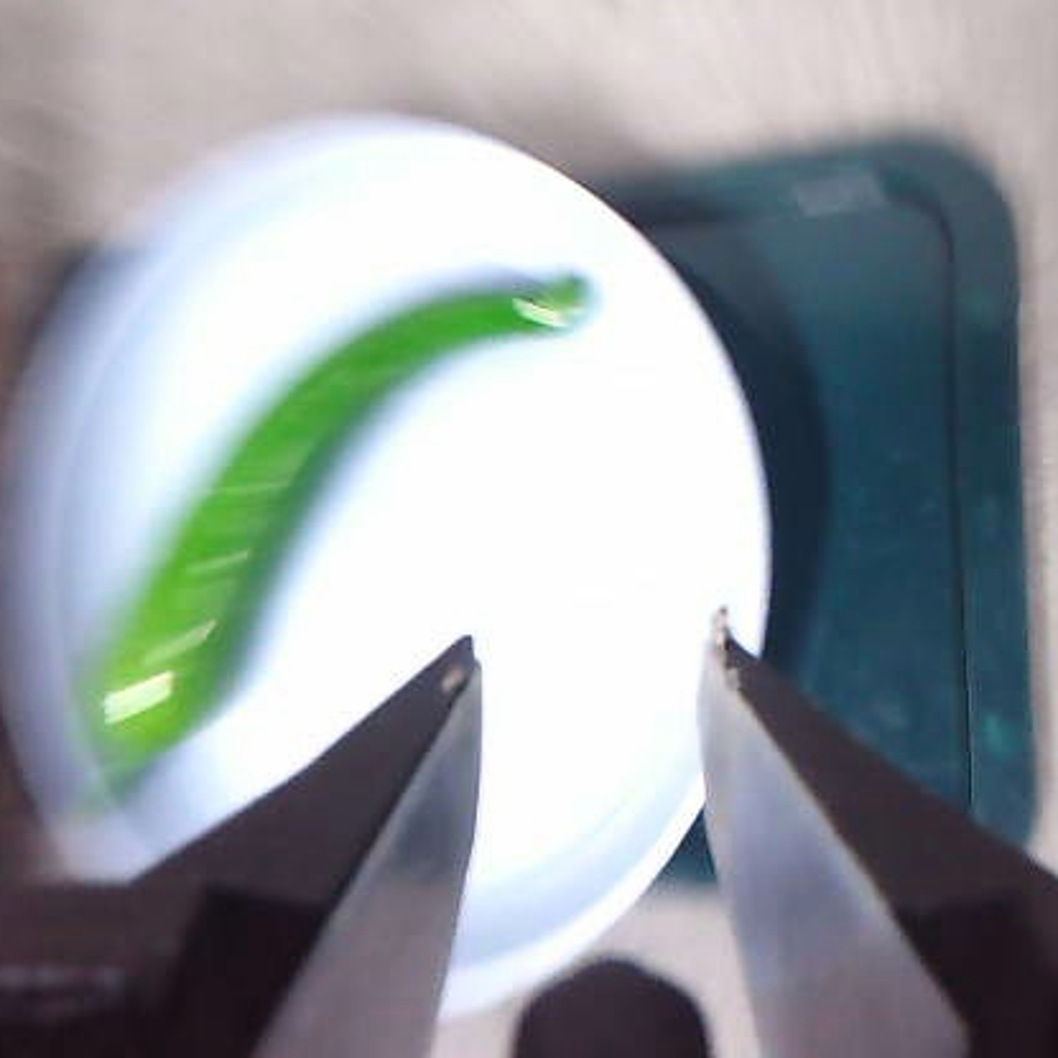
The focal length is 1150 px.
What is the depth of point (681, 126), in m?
0.265
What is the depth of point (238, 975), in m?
0.062
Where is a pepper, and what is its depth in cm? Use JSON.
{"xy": [294, 472], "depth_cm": 27.6}
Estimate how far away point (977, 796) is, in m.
0.228
